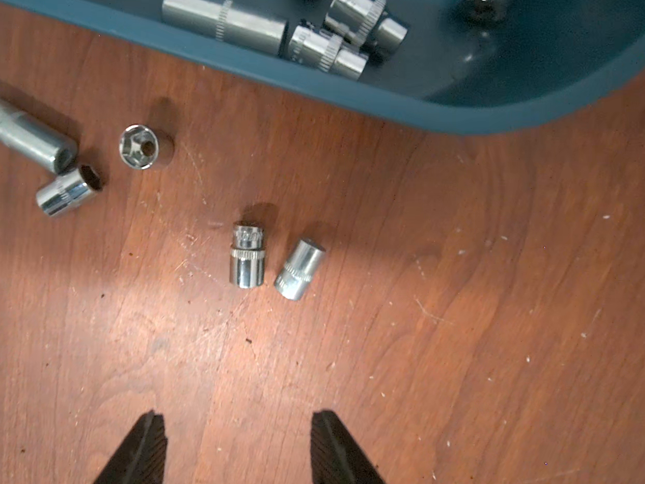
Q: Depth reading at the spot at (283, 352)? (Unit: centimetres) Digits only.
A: 17.0
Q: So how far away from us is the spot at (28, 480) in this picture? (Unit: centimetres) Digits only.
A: 17.0
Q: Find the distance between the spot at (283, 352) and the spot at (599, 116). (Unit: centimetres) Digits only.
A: 15.8
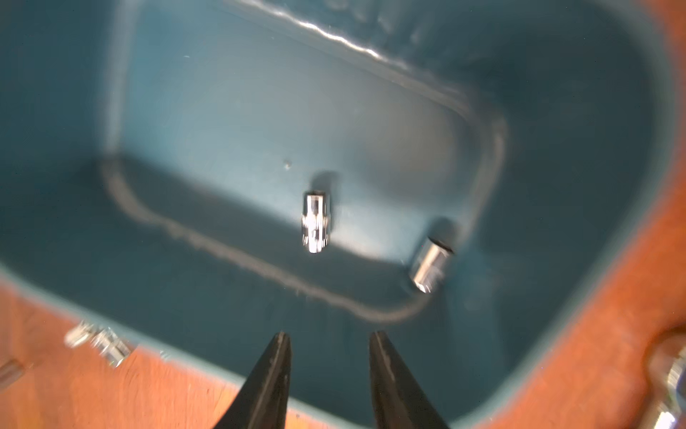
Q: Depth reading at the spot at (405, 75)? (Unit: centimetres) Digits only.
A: 12.7
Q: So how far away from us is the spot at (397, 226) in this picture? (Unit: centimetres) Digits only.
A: 14.7
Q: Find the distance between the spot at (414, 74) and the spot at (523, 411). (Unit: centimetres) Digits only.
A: 22.8
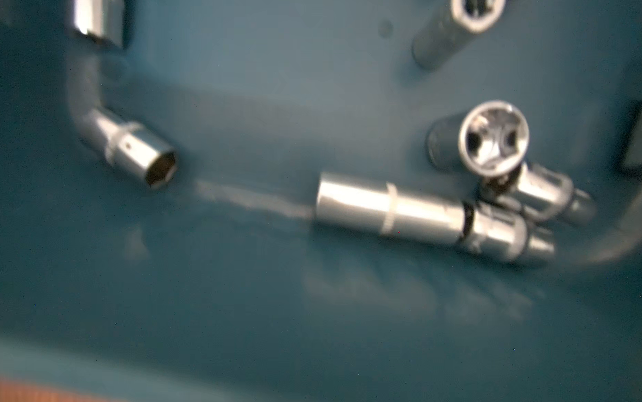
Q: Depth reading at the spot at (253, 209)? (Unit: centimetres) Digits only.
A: 8.7
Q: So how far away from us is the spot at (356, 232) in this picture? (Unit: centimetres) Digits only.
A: 8.8
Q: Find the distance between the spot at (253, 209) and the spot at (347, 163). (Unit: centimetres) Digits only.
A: 3.9
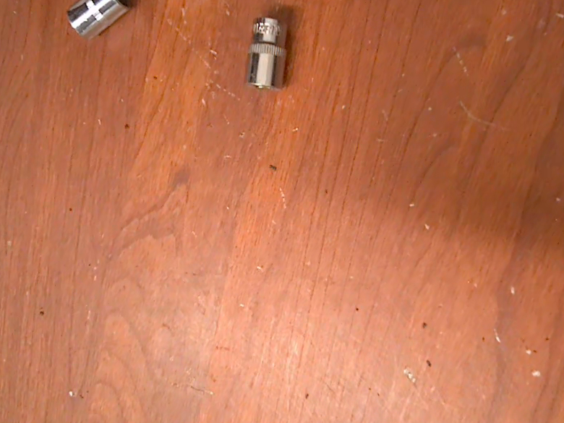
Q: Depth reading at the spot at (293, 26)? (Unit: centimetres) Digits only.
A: 20.3
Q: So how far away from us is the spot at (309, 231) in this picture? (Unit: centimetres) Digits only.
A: 20.7
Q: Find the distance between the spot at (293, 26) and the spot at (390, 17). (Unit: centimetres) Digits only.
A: 4.0
